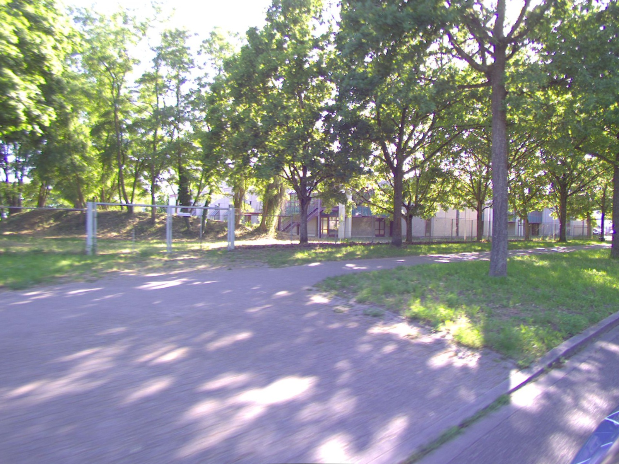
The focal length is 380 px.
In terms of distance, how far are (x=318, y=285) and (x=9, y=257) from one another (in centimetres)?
842

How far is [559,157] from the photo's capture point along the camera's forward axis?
34.1 m

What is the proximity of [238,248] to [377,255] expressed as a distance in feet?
18.9

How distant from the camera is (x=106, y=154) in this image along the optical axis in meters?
29.7

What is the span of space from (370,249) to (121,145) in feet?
76.7

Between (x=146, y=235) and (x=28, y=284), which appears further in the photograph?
(x=146, y=235)

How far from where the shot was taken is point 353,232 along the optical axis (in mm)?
51144

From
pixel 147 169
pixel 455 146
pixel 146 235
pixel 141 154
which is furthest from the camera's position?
pixel 147 169

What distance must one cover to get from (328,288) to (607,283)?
259 inches

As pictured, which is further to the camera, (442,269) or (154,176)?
(154,176)

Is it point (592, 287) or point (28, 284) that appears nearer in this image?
point (28, 284)

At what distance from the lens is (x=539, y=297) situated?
23.7ft

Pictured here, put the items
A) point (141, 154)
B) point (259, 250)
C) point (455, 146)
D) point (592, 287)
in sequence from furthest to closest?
point (141, 154), point (455, 146), point (259, 250), point (592, 287)

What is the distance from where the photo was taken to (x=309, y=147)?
14120 millimetres

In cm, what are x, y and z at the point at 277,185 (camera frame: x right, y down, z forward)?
(-292, -416, 3537)

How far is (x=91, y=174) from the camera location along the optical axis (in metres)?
33.6

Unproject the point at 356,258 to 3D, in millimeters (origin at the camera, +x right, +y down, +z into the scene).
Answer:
(1667, 913, 13612)

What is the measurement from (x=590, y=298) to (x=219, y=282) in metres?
7.40

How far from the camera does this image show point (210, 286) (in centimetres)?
797

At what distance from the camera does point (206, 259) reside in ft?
41.1

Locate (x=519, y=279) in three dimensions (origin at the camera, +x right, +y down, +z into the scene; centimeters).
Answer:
(488, 106, 894)

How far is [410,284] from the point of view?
8.02m

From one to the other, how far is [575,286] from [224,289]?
770 centimetres
